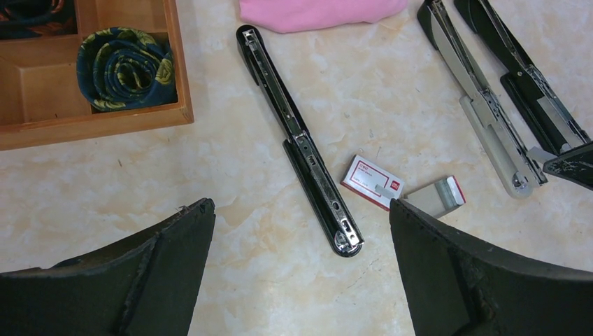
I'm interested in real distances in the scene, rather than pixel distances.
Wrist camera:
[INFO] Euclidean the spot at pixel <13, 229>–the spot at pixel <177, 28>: 266 millimetres
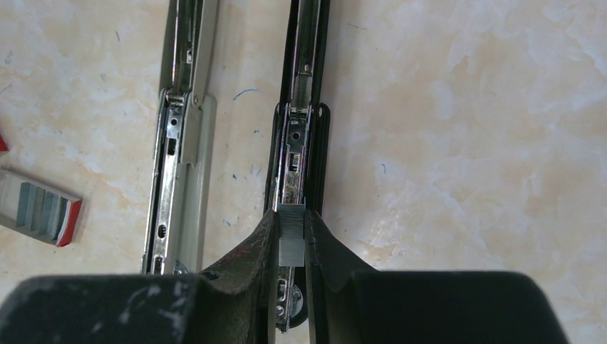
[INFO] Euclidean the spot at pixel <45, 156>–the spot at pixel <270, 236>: 232 millimetres
